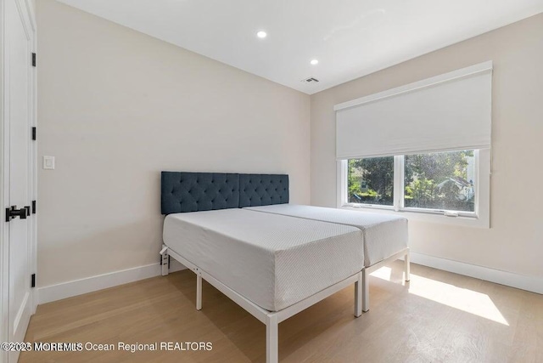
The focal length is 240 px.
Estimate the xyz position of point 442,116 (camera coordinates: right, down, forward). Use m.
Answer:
(2.03, -0.77, 2.80)

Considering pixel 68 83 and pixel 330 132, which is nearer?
pixel 68 83

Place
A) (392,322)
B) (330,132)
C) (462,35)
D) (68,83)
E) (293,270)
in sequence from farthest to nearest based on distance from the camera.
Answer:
(330,132) → (462,35) → (68,83) → (392,322) → (293,270)

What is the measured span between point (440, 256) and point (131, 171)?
12.1ft

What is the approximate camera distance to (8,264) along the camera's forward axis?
1302mm

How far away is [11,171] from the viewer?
137 centimetres

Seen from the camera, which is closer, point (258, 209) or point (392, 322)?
point (392, 322)

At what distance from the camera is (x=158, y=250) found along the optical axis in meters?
2.69

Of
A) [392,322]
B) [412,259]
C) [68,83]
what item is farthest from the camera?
[412,259]

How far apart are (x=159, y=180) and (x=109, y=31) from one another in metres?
1.57

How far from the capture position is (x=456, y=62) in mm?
2703

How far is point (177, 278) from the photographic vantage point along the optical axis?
260 cm

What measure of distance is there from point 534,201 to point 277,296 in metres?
2.73

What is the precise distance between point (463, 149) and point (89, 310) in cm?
397

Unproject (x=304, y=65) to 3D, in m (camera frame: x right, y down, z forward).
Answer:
(0.45, -1.60, 3.25)

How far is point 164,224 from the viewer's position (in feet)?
8.71

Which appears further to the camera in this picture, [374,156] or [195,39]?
[374,156]

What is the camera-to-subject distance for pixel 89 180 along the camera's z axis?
7.41ft

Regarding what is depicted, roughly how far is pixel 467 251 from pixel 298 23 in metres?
3.07

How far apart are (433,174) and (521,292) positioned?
4.60 feet

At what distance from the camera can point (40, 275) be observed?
6.68 ft

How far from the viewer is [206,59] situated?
9.98 feet

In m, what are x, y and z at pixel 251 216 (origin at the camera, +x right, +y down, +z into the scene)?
(-0.21, 0.37, 2.52)
